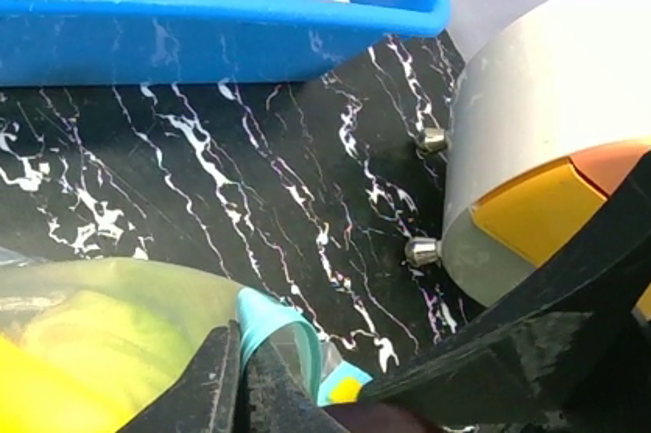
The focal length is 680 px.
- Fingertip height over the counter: 0.25 m
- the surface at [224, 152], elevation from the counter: 0.00 m
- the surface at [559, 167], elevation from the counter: 0.17 m
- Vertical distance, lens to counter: 0.37 m
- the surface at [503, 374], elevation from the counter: 0.23 m
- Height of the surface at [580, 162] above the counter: 0.18 m
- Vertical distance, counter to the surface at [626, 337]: 0.26 m
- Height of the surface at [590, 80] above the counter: 0.19 m
